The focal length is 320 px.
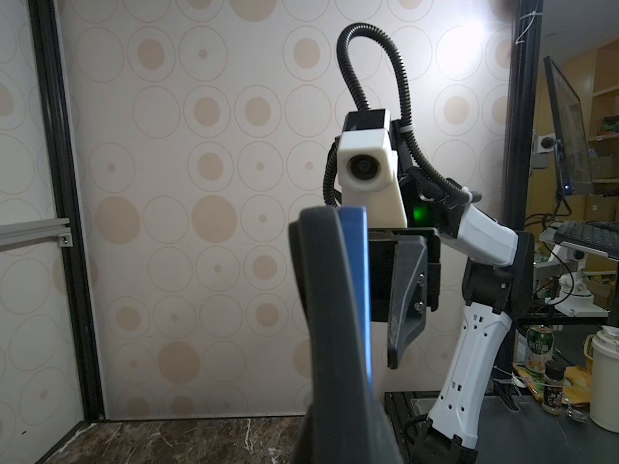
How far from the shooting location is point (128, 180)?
2.512 ft

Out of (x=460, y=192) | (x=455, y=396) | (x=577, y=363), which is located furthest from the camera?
(x=577, y=363)

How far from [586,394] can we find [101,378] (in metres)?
1.20

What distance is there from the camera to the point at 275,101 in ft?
2.36

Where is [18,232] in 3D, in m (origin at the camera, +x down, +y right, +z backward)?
(0.002, -0.538, -0.650)

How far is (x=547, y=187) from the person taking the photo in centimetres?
71.4

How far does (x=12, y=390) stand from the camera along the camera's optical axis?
65.7cm

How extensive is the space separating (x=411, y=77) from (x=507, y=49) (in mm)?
218

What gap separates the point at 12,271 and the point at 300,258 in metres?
0.82

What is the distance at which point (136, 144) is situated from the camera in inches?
29.67

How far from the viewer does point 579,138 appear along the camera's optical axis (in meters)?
0.61

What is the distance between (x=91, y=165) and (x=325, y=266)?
34.07 inches

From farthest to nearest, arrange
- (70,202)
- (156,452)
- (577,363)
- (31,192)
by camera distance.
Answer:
(577,363)
(70,202)
(31,192)
(156,452)

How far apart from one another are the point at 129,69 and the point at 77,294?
488 mm

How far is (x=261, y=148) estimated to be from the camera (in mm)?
735

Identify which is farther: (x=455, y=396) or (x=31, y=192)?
(x=31, y=192)

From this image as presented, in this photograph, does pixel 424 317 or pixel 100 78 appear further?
pixel 100 78

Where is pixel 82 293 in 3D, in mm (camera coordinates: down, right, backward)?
(133, -518, -786)

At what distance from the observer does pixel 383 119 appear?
0.20 m

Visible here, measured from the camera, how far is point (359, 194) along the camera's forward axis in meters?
0.22

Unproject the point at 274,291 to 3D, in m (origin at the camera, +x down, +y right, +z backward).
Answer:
(0.135, -0.081, -0.776)

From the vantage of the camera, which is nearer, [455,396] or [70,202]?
[455,396]

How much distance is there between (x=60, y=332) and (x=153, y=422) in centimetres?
28.1
